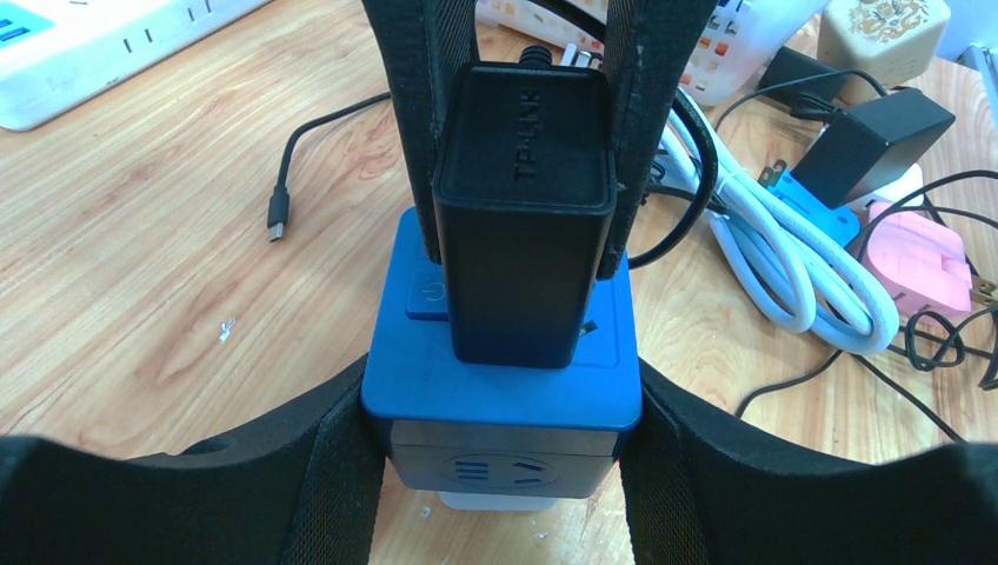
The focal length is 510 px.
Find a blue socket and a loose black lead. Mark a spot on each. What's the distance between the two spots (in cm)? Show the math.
Blue socket: pixel (507, 396), depth ≈ 10.2 cm
Loose black lead: pixel (279, 208), depth ≈ 22.7 cm
Difference in the image plane ≈ 11.7 cm
Depth difference = 22.7 - 10.2 = 12.5 cm
Distance = sqrt(difference in the image plane^2 + depth difference^2) = sqrt(11.7^2 + 12.5^2) = 17.1 cm
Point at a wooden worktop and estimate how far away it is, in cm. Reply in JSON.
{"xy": [153, 270], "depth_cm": 20.5}
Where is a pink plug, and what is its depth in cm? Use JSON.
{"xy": [919, 266], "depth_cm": 26.0}
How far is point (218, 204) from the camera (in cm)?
23.0
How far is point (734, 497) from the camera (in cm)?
6.6
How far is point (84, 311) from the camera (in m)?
0.190
